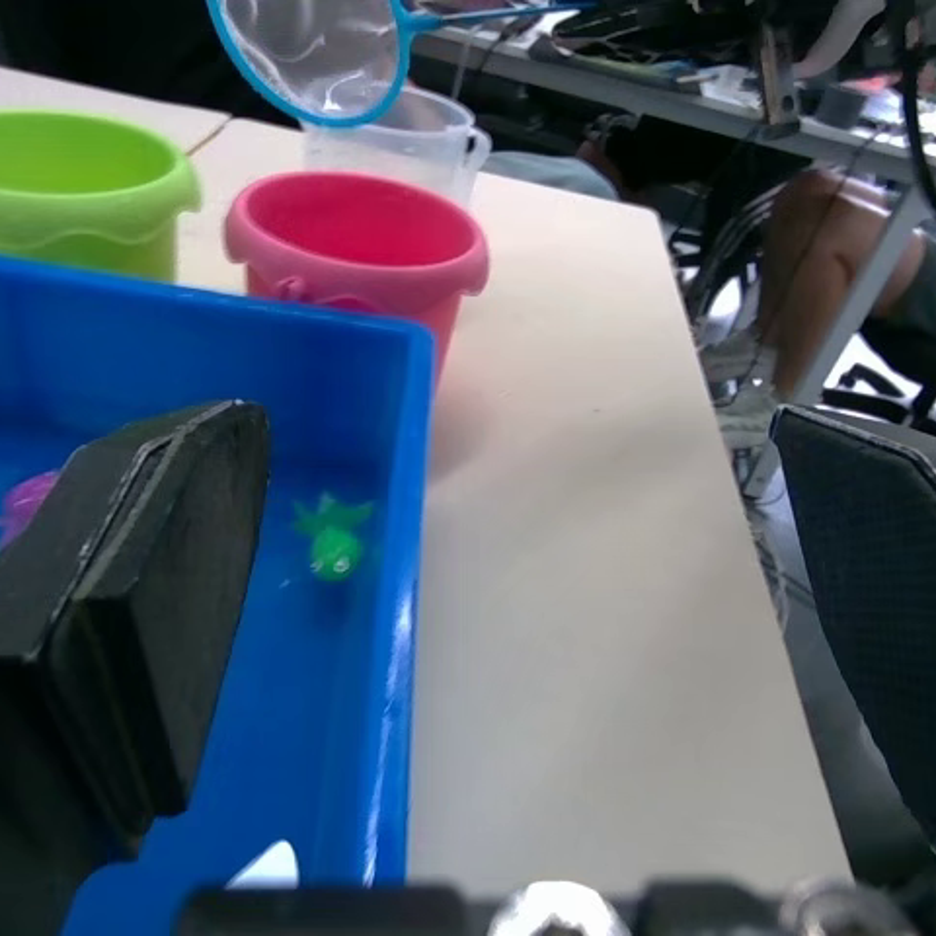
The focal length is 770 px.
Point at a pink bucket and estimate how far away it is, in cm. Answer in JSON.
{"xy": [371, 244], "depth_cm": 38.9}
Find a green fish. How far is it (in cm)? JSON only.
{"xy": [336, 550], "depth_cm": 27.9}
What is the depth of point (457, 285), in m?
0.32
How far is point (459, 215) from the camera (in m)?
0.36
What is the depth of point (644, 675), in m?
0.29
